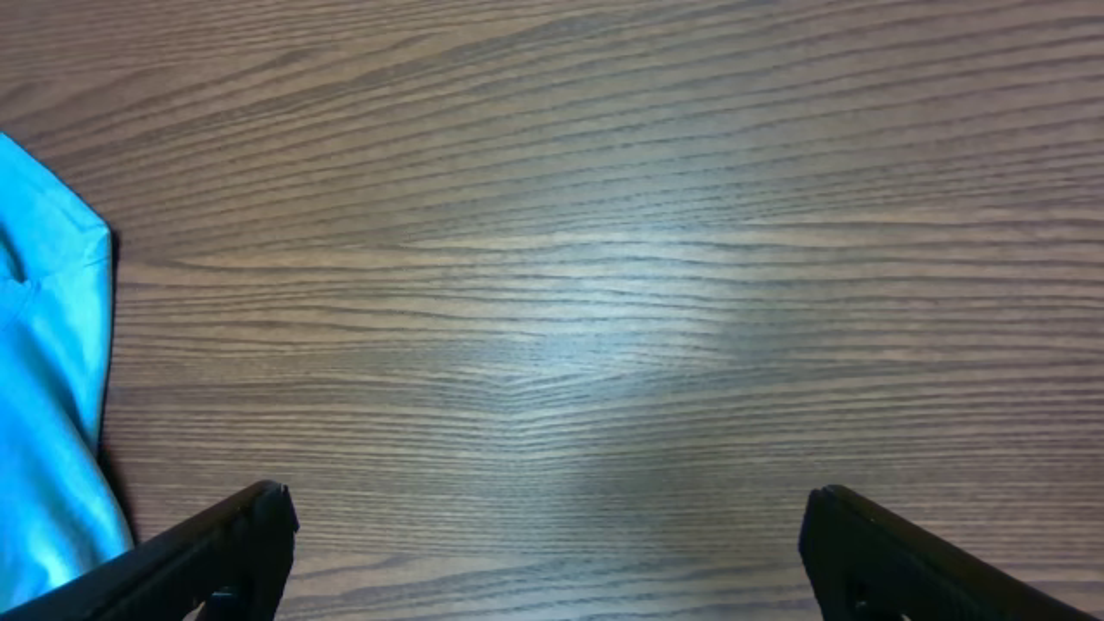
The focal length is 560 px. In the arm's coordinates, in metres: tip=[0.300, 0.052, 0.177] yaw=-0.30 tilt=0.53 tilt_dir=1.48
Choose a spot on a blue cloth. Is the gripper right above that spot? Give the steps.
Blue cloth: pixel (62, 526)
Going straight down, the gripper lands at: (594, 411)
Gap right in the picture ≈ -0.287 m
Gap up in the picture ≈ -0.066 m
Picture right, in the arm's axes = (cos(yaw), sin(yaw)) = (cos(-0.30), sin(-0.30)) = (0.955, -0.296)
Picture up, in the arm's axes = (-sin(yaw), cos(yaw)) = (0.296, 0.955)
Move = gap right * picture right + gap up * picture up = -0.287 * (0.955, -0.296) + (-0.066) * (0.296, 0.955) = (-0.294, 0.022) m
Target = tip + move = (0.300, 0.052) + (-0.294, 0.022) = (0.006, 0.074) m
Distance to move = sqrt((-0.294)^2 + 0.022^2) = 0.295 m
Lined up (within 0.02 m)? 0.295 >= 0.02, so no
